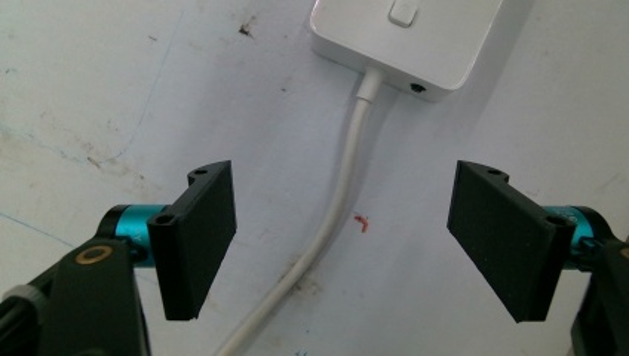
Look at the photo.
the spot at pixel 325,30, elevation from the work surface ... 30 mm.
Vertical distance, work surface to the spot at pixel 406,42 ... 30 mm.
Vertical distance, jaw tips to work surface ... 83 mm.
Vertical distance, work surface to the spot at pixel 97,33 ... 0 mm.
